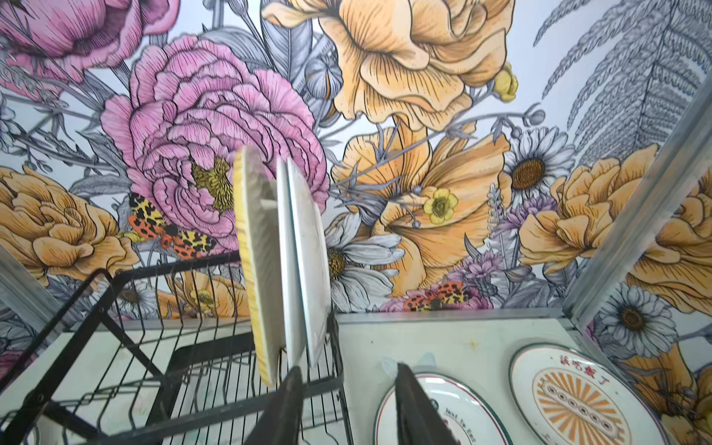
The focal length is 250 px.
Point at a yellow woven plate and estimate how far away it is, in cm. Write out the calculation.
Position in the image: (256, 203)
Opposite edges: (250, 147), (270, 387)
Span in the image = √((270 - 250)² + (387 - 147)²) = 241 px
Physical span ≈ 17.2 cm
Distance = focal length · physical span / span in the image = 250 · 17.2 / 241 = 17.8 cm
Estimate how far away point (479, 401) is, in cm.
40.0
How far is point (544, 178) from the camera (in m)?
0.416
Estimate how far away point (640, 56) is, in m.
0.326
